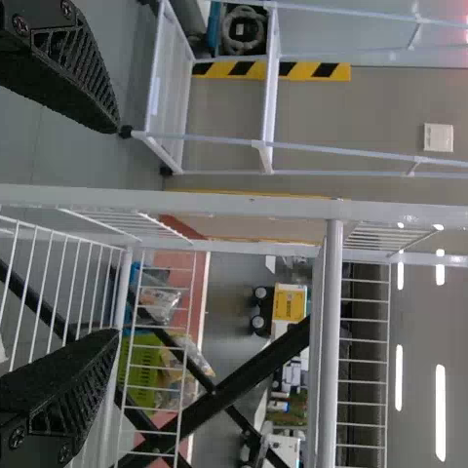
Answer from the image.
### Please check if the white plate at column 439, row 136's width goes beyond 0.2 m.
nope

